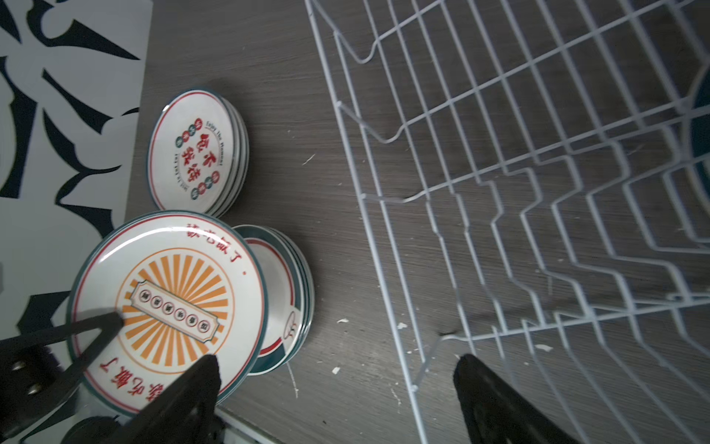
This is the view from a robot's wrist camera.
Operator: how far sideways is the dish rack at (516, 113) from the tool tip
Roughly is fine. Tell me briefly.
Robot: It comes to 0.18 meters right.
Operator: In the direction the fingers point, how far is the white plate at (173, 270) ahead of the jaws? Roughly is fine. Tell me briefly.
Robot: Roughly 0.14 meters.
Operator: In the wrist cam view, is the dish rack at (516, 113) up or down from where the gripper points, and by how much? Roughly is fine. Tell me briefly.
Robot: Approximately 0.07 meters up.
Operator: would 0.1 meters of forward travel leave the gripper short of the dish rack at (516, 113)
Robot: Yes.
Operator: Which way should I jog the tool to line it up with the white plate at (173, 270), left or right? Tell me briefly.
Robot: The answer is left.
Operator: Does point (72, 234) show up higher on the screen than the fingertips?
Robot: Yes.
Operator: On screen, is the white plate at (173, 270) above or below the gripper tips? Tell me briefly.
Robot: In the image, the white plate at (173, 270) is above the gripper tips.
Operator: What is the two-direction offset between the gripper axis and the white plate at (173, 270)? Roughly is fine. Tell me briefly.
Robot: Go 0.17 meters left and 0.07 meters down.
